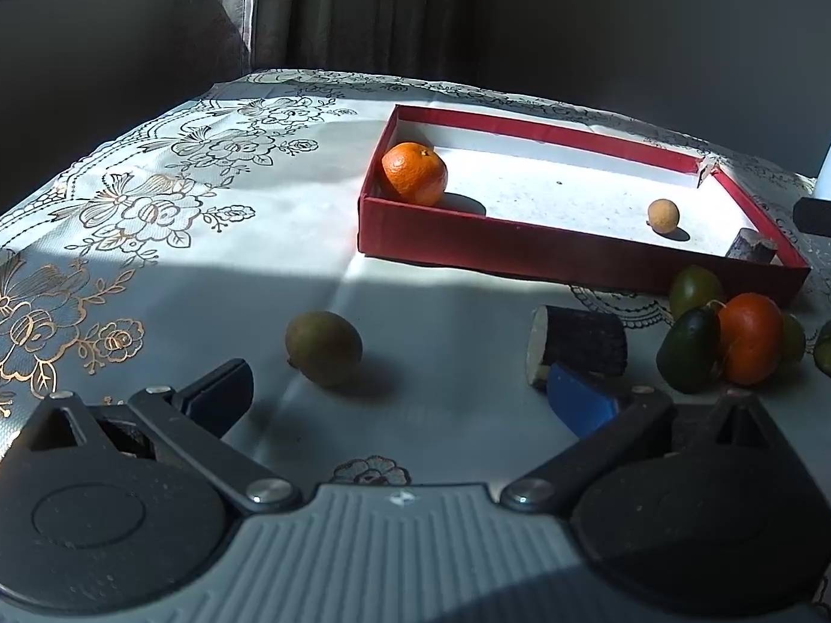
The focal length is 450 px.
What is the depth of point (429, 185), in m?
0.261
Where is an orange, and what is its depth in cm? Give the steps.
Pixel: (414, 171)
Edge pixels: (394, 146), (439, 200)
Apparent span = √((439 − 394)² + (200 − 146)²) = 70 px
True span ≈ 4.2 cm
Distance from the camera = focal length × true span / apparent span = 450 × 4.2 / 70 = 27.0 cm
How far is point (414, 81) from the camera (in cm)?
61.2
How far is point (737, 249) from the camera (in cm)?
25.0
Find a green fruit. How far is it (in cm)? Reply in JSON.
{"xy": [688, 357], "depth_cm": 16.6}
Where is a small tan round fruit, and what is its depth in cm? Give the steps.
Pixel: (325, 346)
Edge pixels: (288, 323), (355, 368)
Apparent span = √((355 − 288)² + (368 − 323)²) = 81 px
True span ≈ 3.0 cm
Distance from the camera = focal length × true span / apparent span = 450 × 3.0 / 81 = 16.7 cm
